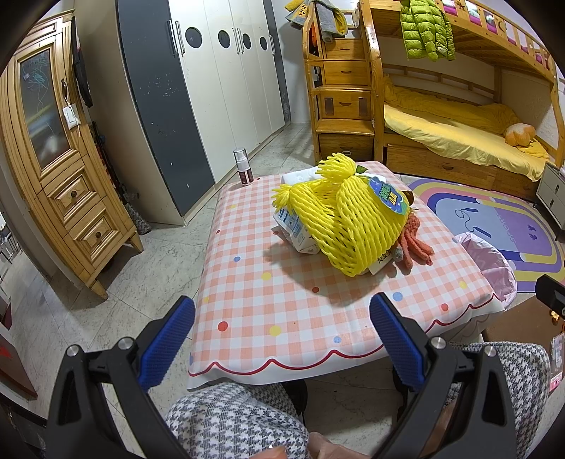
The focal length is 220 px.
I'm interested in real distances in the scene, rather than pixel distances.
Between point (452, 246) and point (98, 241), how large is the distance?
130.4cm

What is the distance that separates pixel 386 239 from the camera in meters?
0.239

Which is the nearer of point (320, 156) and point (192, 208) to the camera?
point (192, 208)

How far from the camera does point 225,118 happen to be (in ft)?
4.496

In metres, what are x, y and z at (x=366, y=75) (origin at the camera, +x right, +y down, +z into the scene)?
(0.761, -1.466, 1.428)

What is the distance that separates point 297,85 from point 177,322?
2955 mm

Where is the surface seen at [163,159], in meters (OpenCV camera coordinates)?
(-0.612, -0.409, 0.953)

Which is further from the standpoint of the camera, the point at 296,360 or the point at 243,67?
the point at 243,67

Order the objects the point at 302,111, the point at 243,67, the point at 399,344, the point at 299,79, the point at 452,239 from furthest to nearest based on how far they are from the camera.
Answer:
the point at 302,111 → the point at 299,79 → the point at 243,67 → the point at 452,239 → the point at 399,344

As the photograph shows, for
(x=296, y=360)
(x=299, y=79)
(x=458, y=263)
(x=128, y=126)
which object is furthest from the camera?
(x=299, y=79)

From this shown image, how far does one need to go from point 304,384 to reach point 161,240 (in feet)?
3.576

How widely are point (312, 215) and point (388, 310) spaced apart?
187mm

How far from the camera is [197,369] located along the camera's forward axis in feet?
0.747

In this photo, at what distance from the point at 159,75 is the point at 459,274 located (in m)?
1.366

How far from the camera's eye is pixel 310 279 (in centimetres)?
30.3

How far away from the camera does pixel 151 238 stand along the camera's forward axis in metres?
1.189

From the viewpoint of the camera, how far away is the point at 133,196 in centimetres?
112.2

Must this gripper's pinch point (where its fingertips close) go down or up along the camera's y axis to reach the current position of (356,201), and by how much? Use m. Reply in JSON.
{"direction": "up", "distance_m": 0.078}

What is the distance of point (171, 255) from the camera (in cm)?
104.1

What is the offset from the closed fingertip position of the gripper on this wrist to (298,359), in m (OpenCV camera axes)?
(0.020, 0.103, 0.090)

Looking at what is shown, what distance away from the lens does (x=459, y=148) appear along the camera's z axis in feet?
3.198

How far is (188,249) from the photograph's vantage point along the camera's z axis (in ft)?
3.470

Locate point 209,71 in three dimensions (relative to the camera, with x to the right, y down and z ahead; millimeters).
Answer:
(-482, -1124, 1079)

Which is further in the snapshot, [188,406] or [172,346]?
[188,406]

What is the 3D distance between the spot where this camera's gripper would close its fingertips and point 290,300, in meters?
0.159

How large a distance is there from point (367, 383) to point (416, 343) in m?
0.608

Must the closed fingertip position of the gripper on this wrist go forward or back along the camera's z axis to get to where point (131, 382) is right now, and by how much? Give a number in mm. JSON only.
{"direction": "back", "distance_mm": 84}
